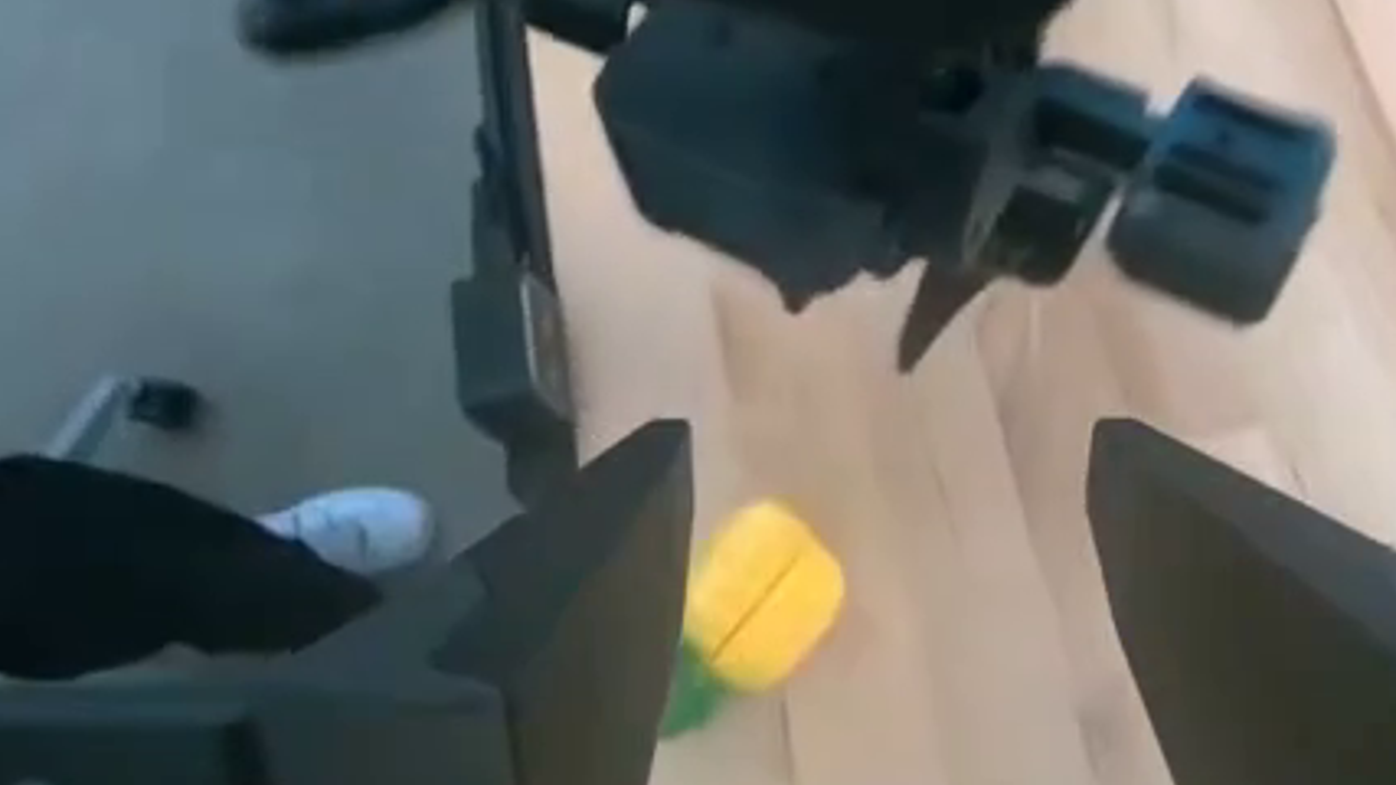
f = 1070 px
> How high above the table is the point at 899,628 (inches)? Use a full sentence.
Relative to the table, the height of the point at 899,628 is 0.0 in.
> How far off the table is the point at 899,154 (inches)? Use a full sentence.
Relative to the table, the height of the point at 899,154 is 8.8 in.
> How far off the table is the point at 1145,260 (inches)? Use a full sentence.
The point at 1145,260 is 7.3 in above the table.
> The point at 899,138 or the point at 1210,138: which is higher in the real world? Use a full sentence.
Of the point at 899,138 and the point at 1210,138, the point at 899,138 is higher.
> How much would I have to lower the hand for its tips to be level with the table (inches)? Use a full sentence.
The fingertips are 10.4 in off the table.
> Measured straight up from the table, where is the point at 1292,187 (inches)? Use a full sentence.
Relative to the table, the height of the point at 1292,187 is 7.6 in.
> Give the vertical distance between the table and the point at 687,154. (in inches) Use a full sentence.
The point at 687,154 is 8.8 in above the table.
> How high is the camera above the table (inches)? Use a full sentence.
The camera is 14.6 in above the table.
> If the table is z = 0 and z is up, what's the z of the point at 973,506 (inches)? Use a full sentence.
The point at 973,506 is 0.0 in above the table.
